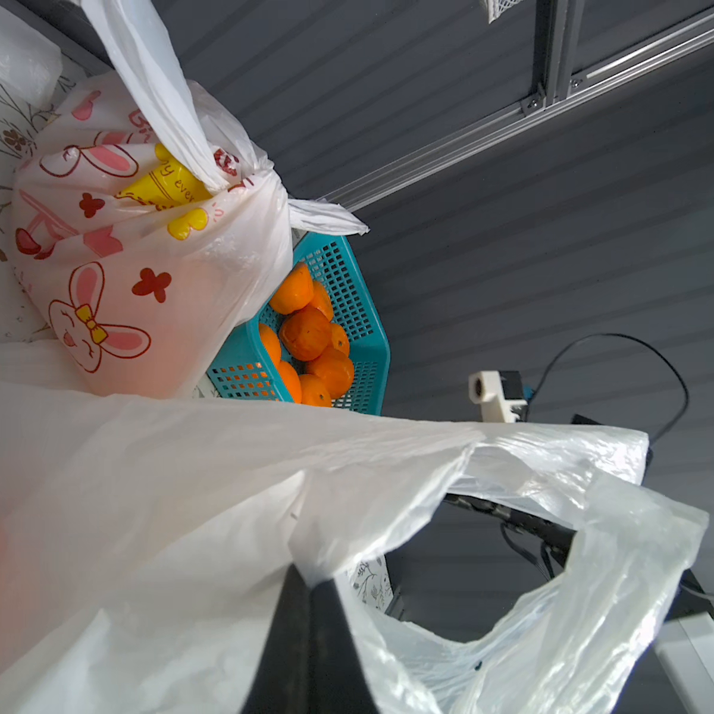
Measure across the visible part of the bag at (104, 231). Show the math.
Actual size ~ 19.4 cm
Edges: (32, 301), (228, 113)
Apparent size = sqrt((228 - 32)**2 + (301 - 113)**2) = 272 px
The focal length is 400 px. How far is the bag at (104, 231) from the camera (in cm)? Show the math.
Depth = focal length * actual size / apparent size = 400 * 19.4 / 272 = 28.5 cm
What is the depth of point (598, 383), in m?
0.624
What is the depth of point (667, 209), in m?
0.590
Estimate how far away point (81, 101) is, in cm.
30.7
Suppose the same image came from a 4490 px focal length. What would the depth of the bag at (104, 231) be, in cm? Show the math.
Depth = focal length * actual size / apparent size = 4490 * 19.4 / 272 = 320.2 cm
